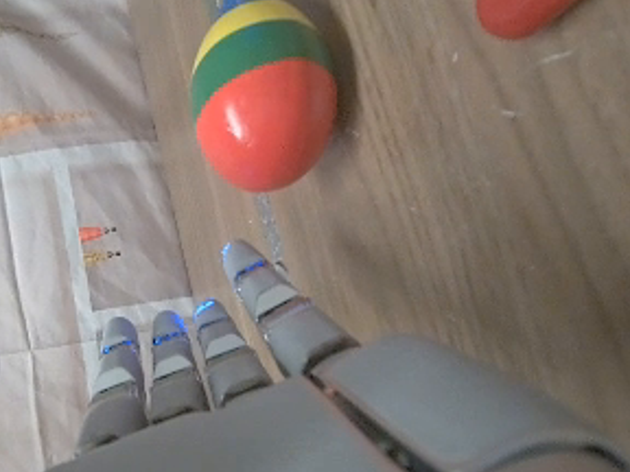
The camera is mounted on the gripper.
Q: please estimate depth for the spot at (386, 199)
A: Approximately 19.7 cm.
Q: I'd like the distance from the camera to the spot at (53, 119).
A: Approximately 50.8 cm.
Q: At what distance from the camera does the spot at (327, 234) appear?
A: Approximately 23.8 cm.
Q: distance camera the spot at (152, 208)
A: Approximately 52.5 cm.
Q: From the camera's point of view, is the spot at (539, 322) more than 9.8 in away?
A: No.
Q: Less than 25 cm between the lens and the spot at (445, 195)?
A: Yes.
